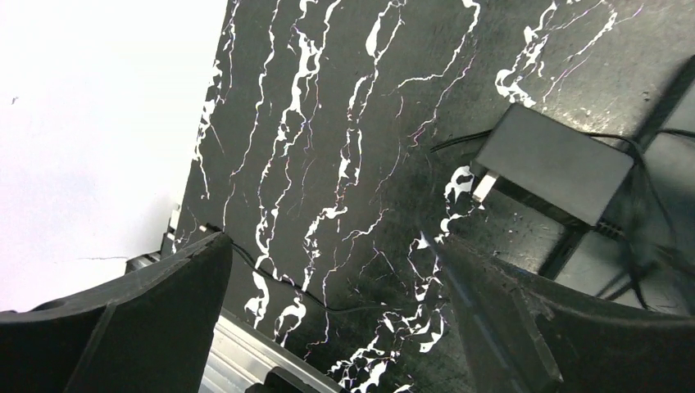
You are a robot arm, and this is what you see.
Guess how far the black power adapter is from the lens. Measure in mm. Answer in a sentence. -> The depth of the black power adapter is 195 millimetres.
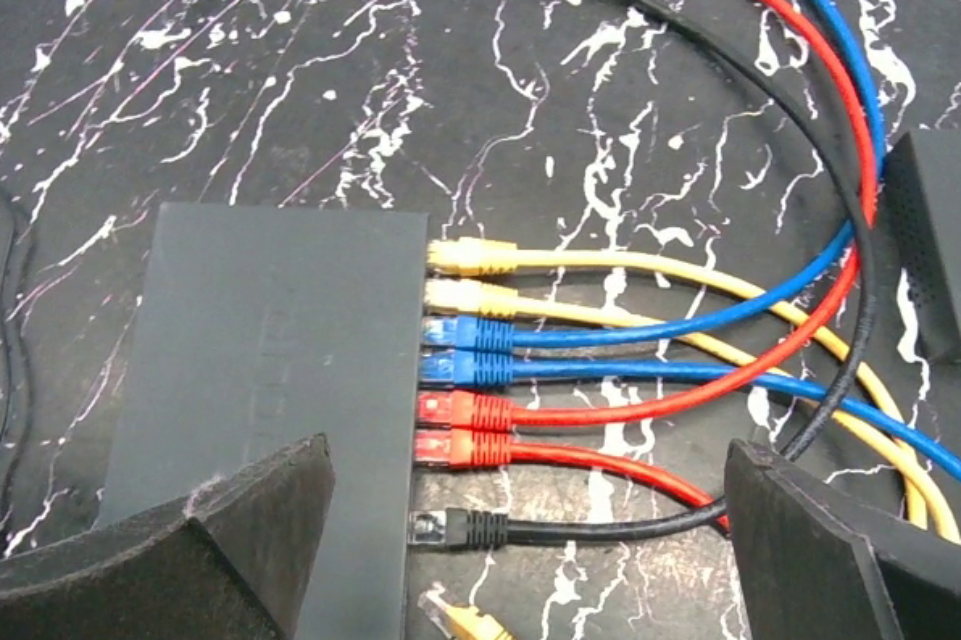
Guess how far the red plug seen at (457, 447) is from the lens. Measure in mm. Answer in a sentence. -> The depth of the red plug seen at (457, 447) is 249 millimetres.
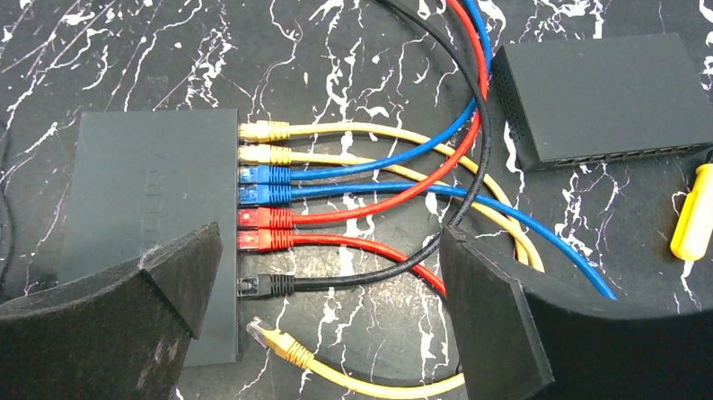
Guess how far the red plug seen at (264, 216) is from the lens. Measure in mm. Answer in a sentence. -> The depth of the red plug seen at (264, 216) is 248 millimetres.
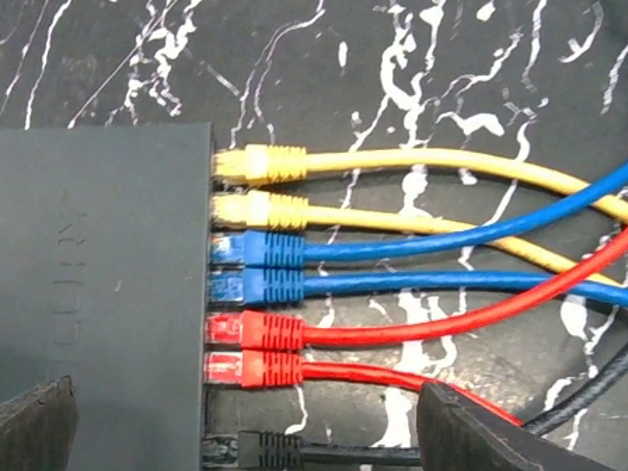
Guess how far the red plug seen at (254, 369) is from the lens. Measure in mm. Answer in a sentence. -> The depth of the red plug seen at (254, 369) is 215 millimetres.
